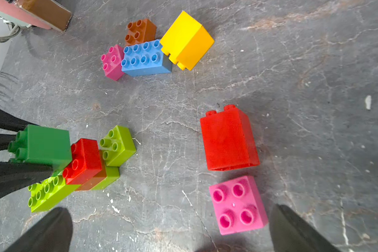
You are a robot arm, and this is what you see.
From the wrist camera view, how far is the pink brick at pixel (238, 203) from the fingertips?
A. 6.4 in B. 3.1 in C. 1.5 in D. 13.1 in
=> B.
